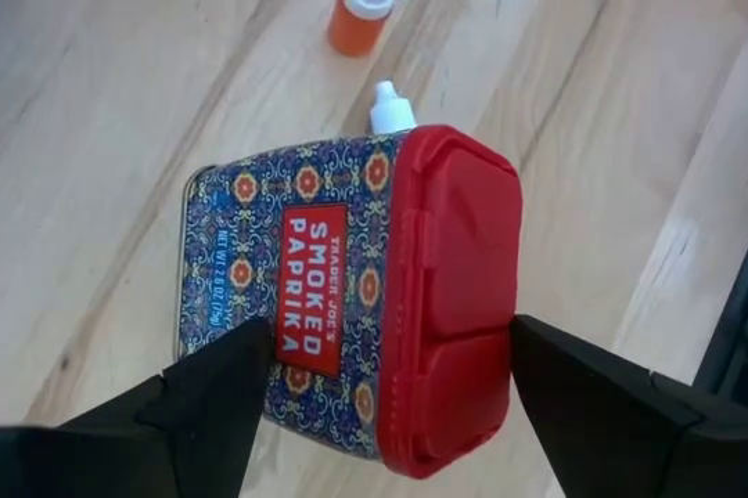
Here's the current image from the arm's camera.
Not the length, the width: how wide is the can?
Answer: 2.5 inches
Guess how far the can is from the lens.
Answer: 3.6 inches
